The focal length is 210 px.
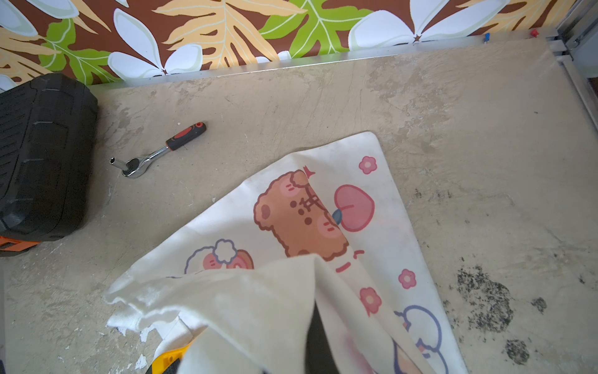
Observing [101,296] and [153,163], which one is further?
[153,163]

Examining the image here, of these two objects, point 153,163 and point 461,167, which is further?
point 153,163

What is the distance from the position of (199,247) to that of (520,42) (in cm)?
52.2

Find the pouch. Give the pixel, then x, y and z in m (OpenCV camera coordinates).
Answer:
(372, 252), at (0.089, 0.073, 0.248)

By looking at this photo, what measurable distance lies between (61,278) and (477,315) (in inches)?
21.32

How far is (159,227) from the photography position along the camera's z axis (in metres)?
0.310

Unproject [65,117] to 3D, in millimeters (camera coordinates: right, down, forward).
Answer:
(-387, -108, 349)

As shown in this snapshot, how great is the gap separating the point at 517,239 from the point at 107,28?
0.682m

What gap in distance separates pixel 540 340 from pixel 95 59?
794 mm

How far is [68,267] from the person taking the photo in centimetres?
31.3

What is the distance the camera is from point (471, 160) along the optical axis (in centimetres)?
26.5

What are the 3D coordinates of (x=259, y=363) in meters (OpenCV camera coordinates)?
(-0.016, 0.068, 0.086)

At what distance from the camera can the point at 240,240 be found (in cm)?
23.5

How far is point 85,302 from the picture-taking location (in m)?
0.290

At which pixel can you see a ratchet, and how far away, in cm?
[158, 151], 34.9 cm

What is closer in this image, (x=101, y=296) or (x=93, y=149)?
(x=101, y=296)

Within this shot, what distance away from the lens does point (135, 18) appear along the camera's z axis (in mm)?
360

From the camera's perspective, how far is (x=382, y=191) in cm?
27.1

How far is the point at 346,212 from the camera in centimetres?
26.9
